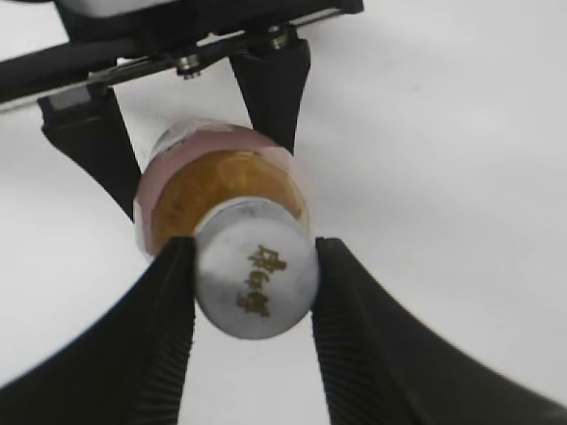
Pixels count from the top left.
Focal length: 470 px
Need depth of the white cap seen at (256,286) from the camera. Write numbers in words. Eleven centimetres.
